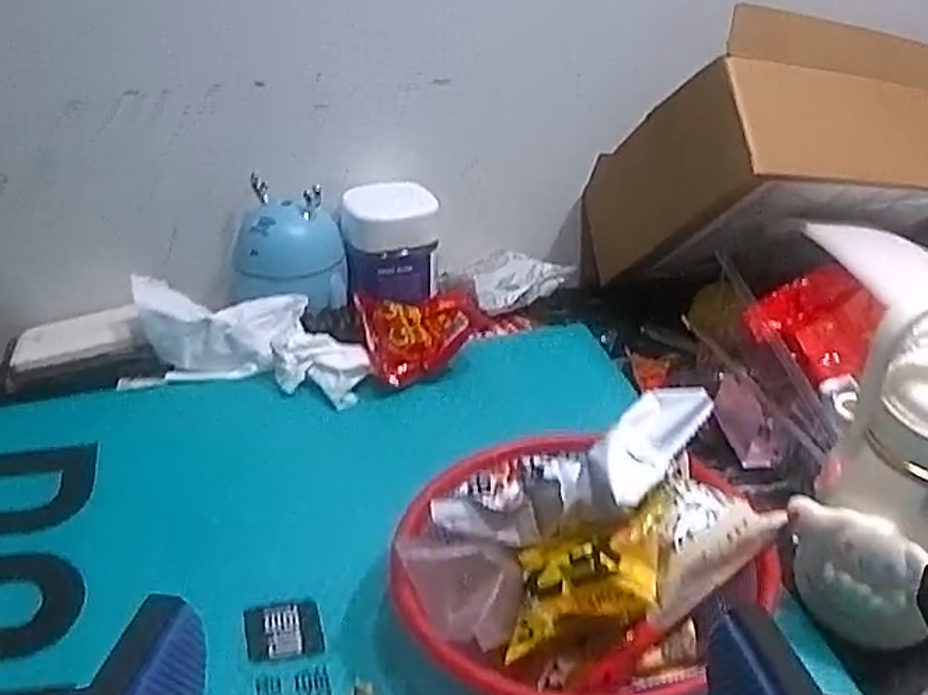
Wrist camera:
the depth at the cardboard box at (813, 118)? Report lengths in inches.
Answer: About 20.2in
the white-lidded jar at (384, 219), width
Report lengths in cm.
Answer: About 6.8cm
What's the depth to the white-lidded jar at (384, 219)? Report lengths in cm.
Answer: About 61.2cm
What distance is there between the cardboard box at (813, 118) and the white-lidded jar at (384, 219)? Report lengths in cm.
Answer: About 30.8cm
